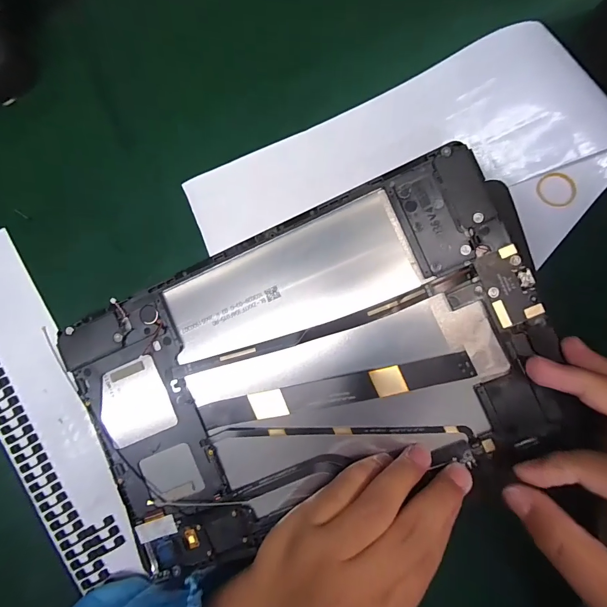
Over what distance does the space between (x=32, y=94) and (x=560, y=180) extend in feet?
1.135

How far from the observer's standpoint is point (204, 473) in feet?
0.627

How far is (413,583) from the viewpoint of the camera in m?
0.144

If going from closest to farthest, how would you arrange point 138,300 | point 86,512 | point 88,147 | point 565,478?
1. point 565,478
2. point 138,300
3. point 86,512
4. point 88,147

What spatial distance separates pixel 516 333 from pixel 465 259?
43mm

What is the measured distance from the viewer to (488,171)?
0.190 meters

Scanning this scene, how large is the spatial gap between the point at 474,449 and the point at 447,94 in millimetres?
185

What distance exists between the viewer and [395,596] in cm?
14.0

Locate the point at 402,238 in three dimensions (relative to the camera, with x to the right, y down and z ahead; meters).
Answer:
(0.050, -0.033, 0.178)

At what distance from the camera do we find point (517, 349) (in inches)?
6.69

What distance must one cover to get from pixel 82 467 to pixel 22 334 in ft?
0.314

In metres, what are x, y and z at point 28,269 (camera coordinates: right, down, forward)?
(-0.181, -0.023, 0.232)

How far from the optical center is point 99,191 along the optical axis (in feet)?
0.971

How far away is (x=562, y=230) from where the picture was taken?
18.8 centimetres

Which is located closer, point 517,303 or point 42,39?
point 517,303

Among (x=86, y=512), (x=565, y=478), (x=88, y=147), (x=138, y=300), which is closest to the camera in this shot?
(x=565, y=478)

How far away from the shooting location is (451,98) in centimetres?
18.9

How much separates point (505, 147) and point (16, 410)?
335mm

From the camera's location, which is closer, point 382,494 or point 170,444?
point 382,494

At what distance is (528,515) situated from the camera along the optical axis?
0.482 ft

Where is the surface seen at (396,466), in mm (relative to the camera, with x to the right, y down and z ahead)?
(42, 74, 160)

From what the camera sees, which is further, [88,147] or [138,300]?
[88,147]
